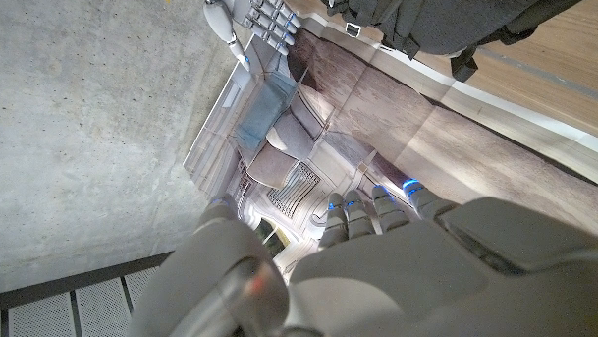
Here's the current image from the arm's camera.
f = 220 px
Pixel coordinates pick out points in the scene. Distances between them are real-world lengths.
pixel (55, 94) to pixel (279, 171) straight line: 76.6 centimeters
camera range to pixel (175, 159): 115.0 centimeters
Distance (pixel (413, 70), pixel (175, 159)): 112.1 centimeters
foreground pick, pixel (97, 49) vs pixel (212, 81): Pixel (97, 49)
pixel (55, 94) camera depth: 74.2 centimeters
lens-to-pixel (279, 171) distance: 83.7 centimeters
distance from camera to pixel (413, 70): 56.9 centimeters
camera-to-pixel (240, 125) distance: 104.8 centimeters
